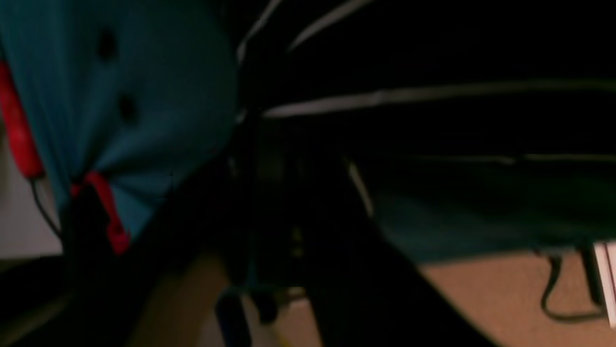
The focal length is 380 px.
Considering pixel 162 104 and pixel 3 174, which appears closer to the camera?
pixel 162 104

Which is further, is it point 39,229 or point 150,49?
point 39,229

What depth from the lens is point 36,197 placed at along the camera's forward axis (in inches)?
10.27

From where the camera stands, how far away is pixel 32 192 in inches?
10.30

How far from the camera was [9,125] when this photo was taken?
233 millimetres

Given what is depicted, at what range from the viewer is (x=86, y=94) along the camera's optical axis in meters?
0.211

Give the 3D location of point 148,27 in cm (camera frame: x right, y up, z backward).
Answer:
(-8.1, 7.3, -18.4)

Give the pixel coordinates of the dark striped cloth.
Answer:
(441, 57)

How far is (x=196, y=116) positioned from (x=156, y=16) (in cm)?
5.2

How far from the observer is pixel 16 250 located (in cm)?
29.3

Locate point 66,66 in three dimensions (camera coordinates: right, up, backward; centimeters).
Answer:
(-14.4, 6.4, -21.2)

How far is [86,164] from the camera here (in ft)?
0.744

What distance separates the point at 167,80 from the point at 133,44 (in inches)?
1.08

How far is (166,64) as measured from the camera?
186 mm

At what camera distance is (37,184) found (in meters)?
0.255

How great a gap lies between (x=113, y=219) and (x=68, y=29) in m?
0.115

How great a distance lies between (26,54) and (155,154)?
113 mm
